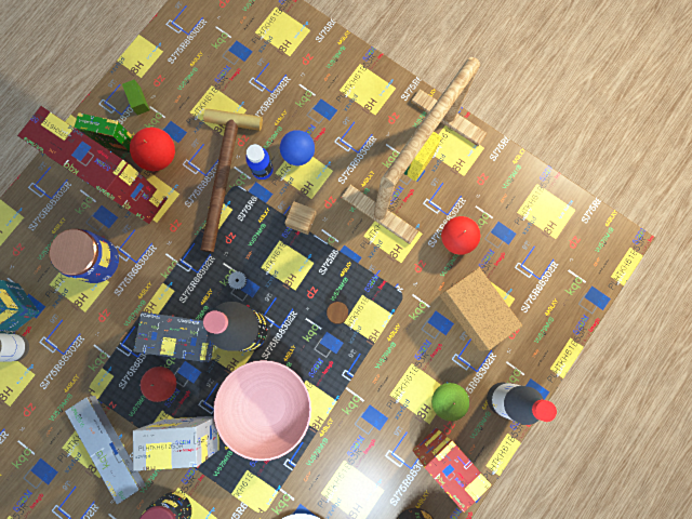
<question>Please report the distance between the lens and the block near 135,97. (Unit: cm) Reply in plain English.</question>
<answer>Looking through the camera, the block near 135,97 is about 112.0cm away.</answer>
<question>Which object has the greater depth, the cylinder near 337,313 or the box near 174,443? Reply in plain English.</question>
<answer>Of the cylinder near 337,313 and the box near 174,443, the one farther from the camera is the cylinder.</answer>
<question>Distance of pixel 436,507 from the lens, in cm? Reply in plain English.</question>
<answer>Relative to the camera, pixel 436,507 sits at a depth of 103.4cm.</answer>
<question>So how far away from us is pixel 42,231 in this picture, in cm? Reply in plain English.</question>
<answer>The distance between the lens and pixel 42,231 is 111.2cm.</answer>
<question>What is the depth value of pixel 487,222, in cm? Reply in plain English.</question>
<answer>In camera coordinates, pixel 487,222 has a depth of 111.8cm.</answer>
